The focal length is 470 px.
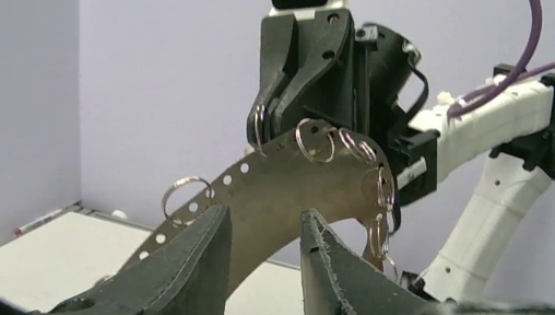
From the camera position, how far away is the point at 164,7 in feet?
3.04

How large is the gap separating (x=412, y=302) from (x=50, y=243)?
93.6 cm

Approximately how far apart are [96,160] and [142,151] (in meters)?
0.13

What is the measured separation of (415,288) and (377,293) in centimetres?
54.0

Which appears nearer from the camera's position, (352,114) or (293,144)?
(293,144)

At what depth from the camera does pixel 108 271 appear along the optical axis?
816 mm

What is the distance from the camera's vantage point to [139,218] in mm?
1068

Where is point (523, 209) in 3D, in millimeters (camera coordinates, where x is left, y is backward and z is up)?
(-290, -550, -61)

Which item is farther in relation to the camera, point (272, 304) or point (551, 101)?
point (272, 304)

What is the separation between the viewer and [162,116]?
987 millimetres

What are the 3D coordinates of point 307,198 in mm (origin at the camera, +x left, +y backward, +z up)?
(-14, -215, -19)

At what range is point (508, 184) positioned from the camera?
0.55 metres

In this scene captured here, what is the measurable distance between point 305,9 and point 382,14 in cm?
56.5

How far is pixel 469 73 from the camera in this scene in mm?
832

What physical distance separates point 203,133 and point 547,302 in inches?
28.42

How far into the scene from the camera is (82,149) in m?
1.07

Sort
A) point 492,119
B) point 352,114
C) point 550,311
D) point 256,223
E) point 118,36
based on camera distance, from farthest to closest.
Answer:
point 118,36
point 492,119
point 352,114
point 256,223
point 550,311

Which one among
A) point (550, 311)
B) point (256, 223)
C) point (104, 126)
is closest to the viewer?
point (550, 311)

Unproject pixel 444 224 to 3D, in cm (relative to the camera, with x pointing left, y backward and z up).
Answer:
(-30.5, -86.0, -12.3)

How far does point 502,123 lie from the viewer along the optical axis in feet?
1.57

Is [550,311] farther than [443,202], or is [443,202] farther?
[443,202]

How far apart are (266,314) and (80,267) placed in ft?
1.11

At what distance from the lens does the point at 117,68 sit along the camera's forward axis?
99.3 cm
